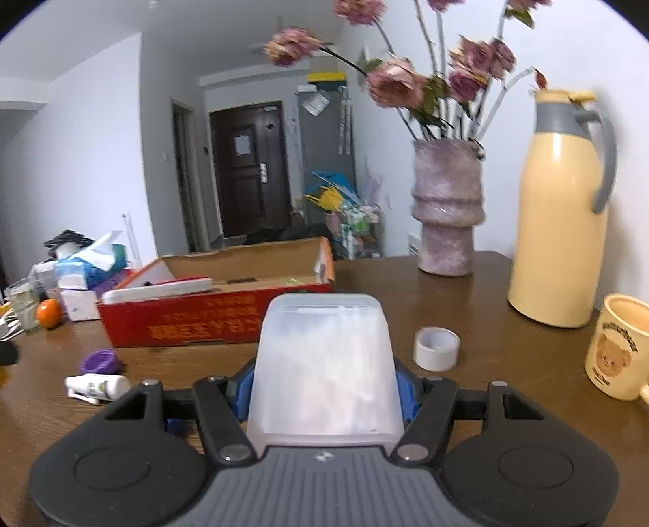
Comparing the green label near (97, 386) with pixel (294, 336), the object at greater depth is the green label near (97, 386).
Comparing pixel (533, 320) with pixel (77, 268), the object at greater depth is pixel (77, 268).
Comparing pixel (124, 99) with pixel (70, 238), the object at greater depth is pixel (124, 99).
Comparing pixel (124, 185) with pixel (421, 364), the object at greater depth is pixel (124, 185).
